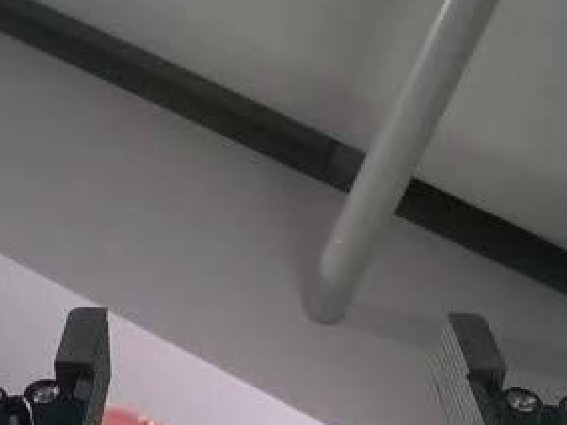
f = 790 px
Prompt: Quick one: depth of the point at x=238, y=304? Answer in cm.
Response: around 83.0 centimeters

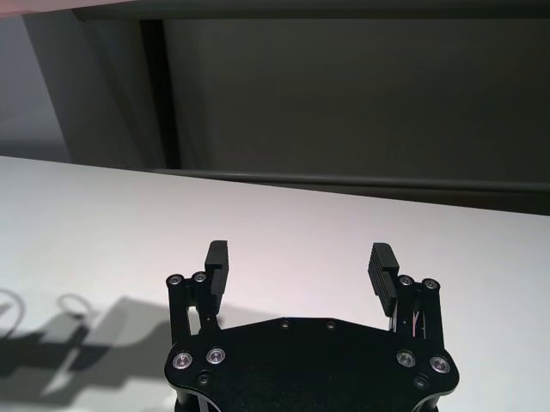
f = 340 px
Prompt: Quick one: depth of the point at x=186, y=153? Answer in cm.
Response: around 100.2 centimeters

